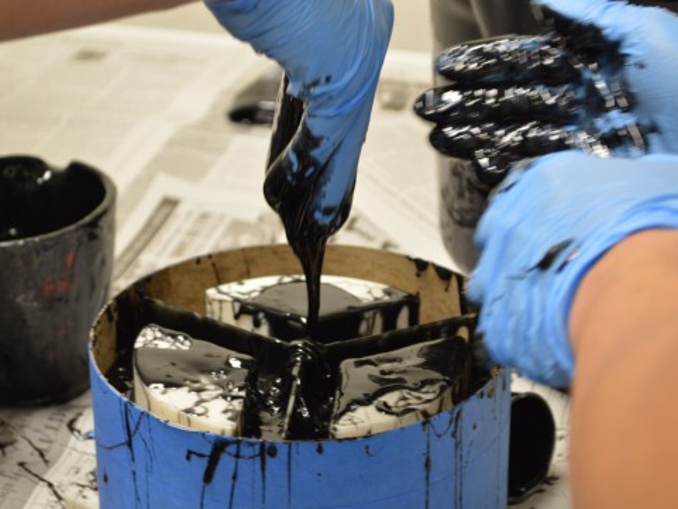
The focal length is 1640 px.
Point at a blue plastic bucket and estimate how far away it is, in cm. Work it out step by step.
Location: (293, 468)
Edge pixels: (93, 395), (508, 434)
Apparent size = √((508 - 93)² + (434 - 395)²) = 417 px
True size ≈ 24.8 cm
Depth = focal length · true size / apparent size = 1640 · 24.8 / 417 = 97.5 cm
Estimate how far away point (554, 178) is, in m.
0.921
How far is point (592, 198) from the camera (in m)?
0.885
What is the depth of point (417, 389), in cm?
103.2
